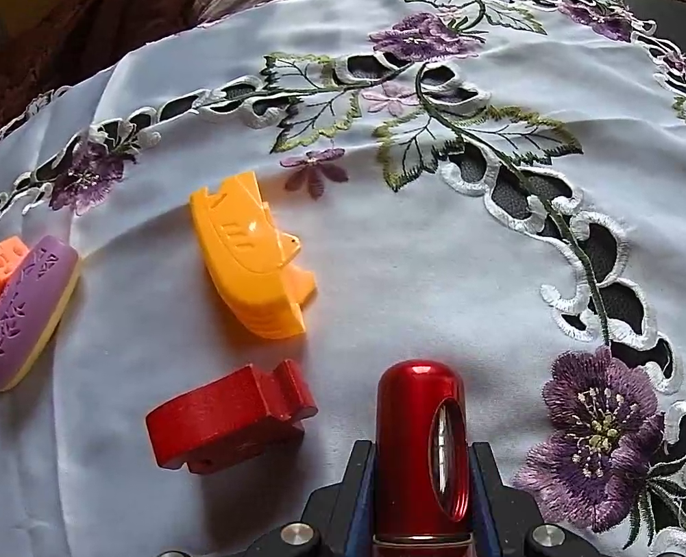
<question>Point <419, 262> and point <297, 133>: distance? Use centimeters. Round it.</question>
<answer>9 cm.</answer>
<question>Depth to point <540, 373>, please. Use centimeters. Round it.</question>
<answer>12 cm.</answer>
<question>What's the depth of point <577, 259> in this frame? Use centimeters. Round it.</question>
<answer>14 cm.</answer>
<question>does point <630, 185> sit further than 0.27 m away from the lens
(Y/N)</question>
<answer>N.</answer>
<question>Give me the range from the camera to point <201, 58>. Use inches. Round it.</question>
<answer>10 in.</answer>
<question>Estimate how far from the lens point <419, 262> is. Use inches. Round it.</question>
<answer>6 in.</answer>
